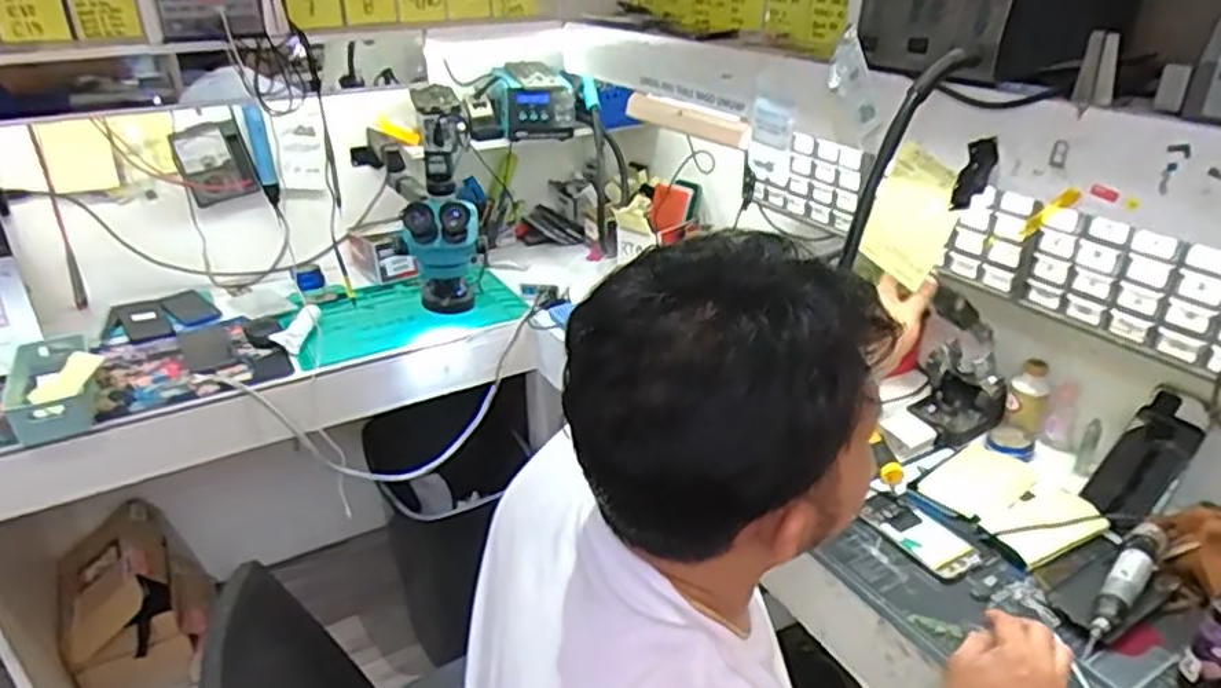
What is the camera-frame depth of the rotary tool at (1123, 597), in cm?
86.9
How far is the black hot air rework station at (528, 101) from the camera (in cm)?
162.0
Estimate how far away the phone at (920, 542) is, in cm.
99.3
